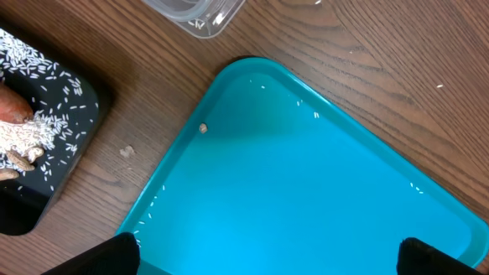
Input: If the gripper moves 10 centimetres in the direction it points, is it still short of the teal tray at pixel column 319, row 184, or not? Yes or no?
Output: Yes
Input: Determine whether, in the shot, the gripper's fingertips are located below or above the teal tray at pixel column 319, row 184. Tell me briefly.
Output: In the shot, the gripper's fingertips are below the teal tray at pixel column 319, row 184.
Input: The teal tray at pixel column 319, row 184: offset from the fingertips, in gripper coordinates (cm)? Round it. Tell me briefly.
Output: It's 6 centimetres right, 10 centimetres down and 20 centimetres forward.
